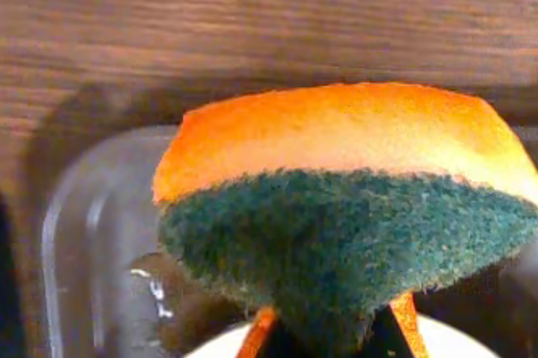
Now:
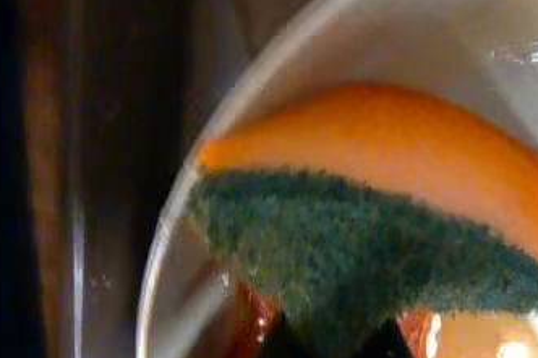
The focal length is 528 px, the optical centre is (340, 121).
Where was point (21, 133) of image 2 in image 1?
[16, 277]
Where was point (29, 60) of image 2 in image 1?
[19, 241]
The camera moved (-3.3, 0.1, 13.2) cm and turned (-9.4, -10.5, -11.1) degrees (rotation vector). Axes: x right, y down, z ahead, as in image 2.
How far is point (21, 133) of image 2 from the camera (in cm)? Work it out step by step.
Same point in image 1: (16, 277)
Lens distortion: small
Corrected for the turn = (16, 277) rotated by (9.4, 10.5, 11.1) degrees = (130, 129)
Parallax in x = 130 − 21 = 109 px
Pixels from centre = 130 − 340 = -210 px
Depth = (focal length × move right − pixels from centre × move ahead) / parallax = (528 × (-3.3) − (-210) × 13.2) / 109 = (-1742.4 − (-2772)) / 109 = 1029.6 / 109 = 9.4 cm
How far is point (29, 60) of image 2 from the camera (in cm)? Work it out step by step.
Same point in image 1: (19, 241)
Lens distortion: small
Corrected for the turn = (19, 241) rotated by (9.4, 10.5, 11.1) degrees = (135, 98)
Parallax in x = 135 − 29 = 106 px
Pixels from centre = 135 − 340 = -205 px
Depth = (focal length × move right − pixels from centre × move ahead) / parallax = (528 × (-3.3) − (-205) × 13.2) / 106 = (-1742.4 − (-2706)) / 106 = 963.6 / 106 = 9.1 cm
